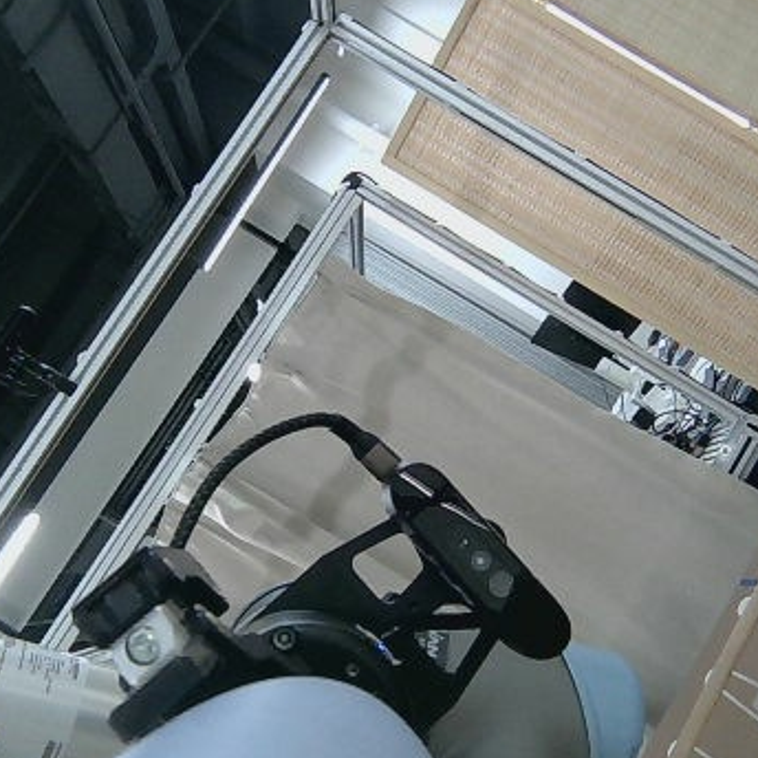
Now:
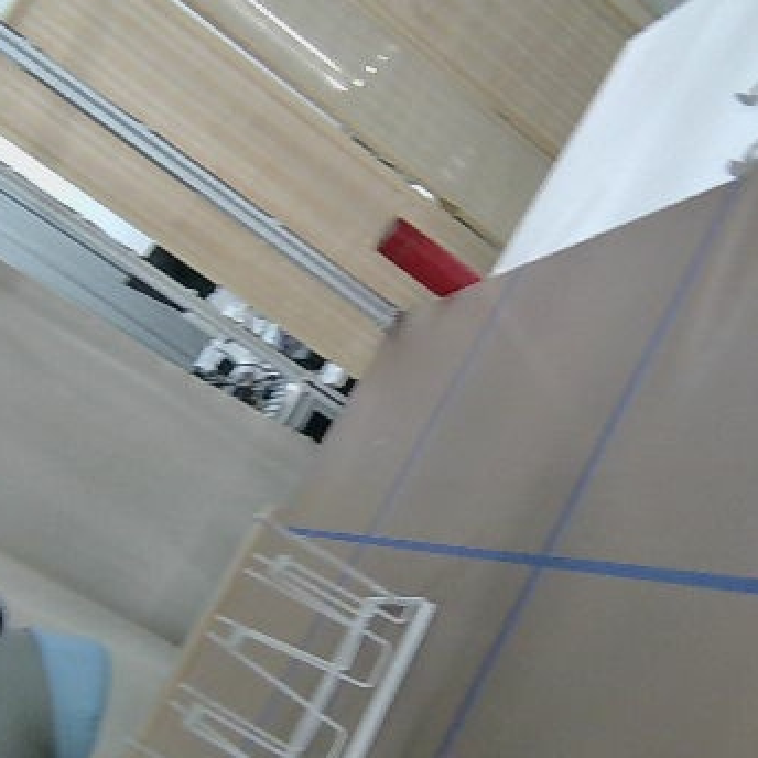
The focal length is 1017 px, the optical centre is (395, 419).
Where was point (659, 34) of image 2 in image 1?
out of view
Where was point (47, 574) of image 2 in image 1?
hidden
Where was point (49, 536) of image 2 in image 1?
hidden
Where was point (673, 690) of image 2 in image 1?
out of view
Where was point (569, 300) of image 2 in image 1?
out of view
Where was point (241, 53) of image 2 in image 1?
[664, 78]
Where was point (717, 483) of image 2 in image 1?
out of view
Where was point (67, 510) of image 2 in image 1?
hidden
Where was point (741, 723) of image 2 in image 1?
out of view
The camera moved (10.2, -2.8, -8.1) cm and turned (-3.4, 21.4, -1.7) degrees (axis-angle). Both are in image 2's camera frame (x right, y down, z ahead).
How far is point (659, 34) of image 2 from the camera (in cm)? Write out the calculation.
In image 1: out of view, so can't triangulate
Estimated depth ≈ 160.3 cm
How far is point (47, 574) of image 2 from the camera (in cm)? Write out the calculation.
In image 1: hidden, so can't triangulate
Estimated depth ≈ 181.0 cm
